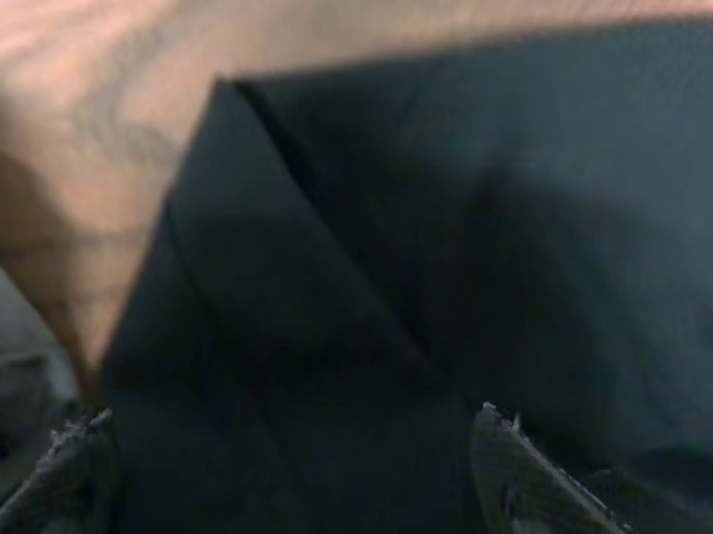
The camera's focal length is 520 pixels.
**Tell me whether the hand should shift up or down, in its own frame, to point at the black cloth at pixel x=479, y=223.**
up

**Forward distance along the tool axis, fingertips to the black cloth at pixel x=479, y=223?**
0.041 metres

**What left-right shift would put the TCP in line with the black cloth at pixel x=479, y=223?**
0.043 metres to the right

